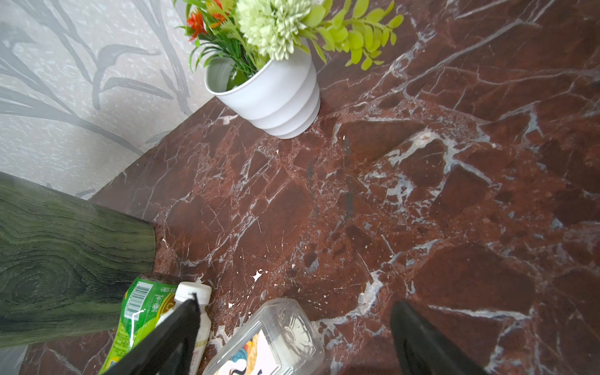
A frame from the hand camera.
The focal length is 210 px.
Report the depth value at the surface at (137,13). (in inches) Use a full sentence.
The surface at (137,13) lies at roughly 14.6 inches from the camera.
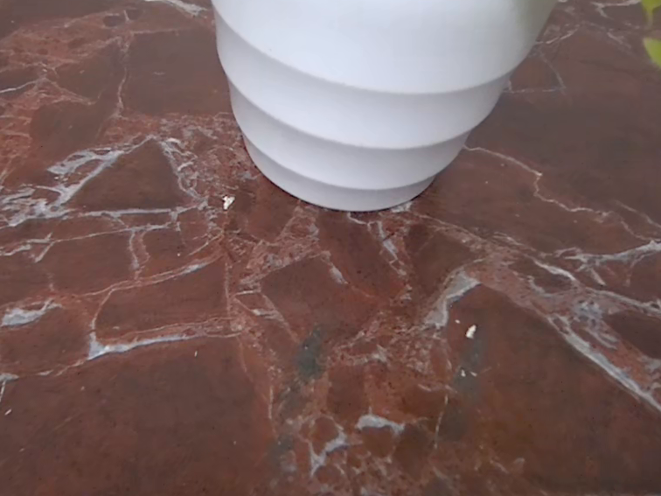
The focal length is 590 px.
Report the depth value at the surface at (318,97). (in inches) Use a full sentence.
The surface at (318,97) lies at roughly 7.2 inches from the camera.
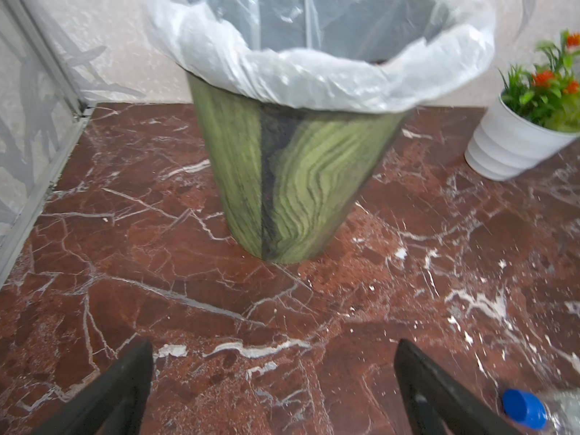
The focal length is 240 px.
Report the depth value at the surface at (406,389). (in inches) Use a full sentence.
The surface at (406,389) lies at roughly 3.5 inches from the camera.
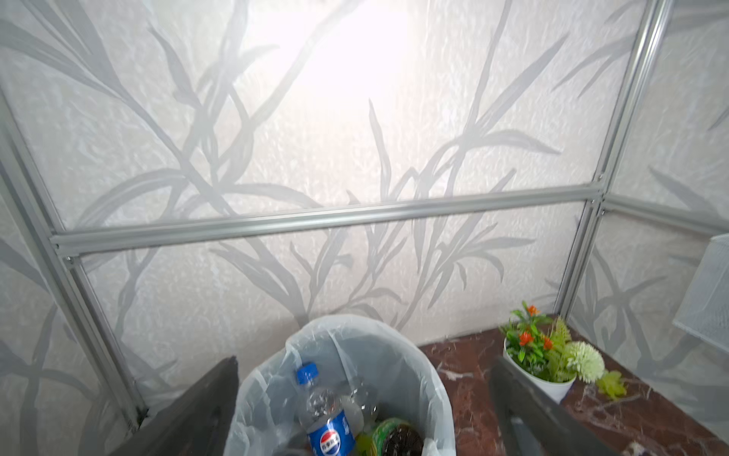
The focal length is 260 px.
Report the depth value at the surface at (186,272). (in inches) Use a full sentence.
The surface at (186,272) lies at roughly 20.3 inches from the camera.
